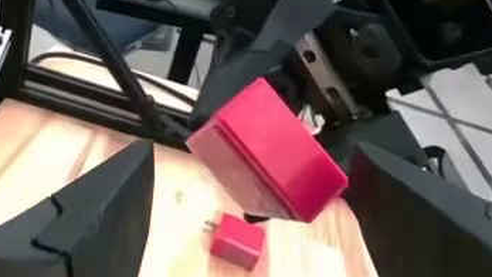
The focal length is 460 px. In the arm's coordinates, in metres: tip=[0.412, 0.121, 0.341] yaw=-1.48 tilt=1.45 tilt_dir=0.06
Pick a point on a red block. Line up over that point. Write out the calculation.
Red block: at (271, 165)
Where the gripper would land: (250, 168)
Gap right in the picture ≈ 0.005 m
Gap up in the picture ≈ 0.003 m
Picture right, in the arm's axes = (cos(yaw), sin(yaw)) = (cos(-1.48), sin(-1.48)) = (0.091, -0.996)
Picture up, in the arm's axes = (-sin(yaw), cos(yaw)) = (0.996, 0.091)
Move = gap right · picture right + gap up · picture up = 0.005 · (0.091, -0.996) + 0.003 · (0.996, 0.091) = (0.003, -0.005) m
New position = tip + move = (0.412, 0.121) + (0.003, -0.005) = (0.415, 0.116) m
Length of the move = √(0.003² + (-0.005)²) = 0.006 m
Lined up already (within 0.02 m)? 0.006 < 0.02, so yes
